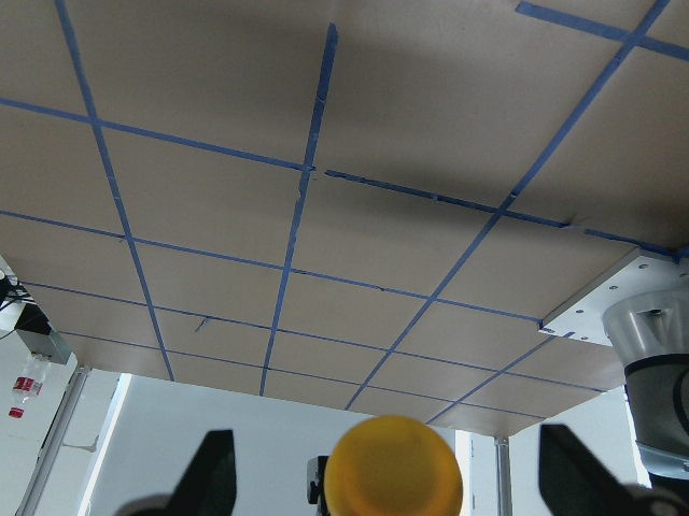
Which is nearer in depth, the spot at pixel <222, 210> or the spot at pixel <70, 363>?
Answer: the spot at pixel <222, 210>
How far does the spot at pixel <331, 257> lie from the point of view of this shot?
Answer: 743mm
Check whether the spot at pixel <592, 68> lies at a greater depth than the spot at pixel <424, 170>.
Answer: nope
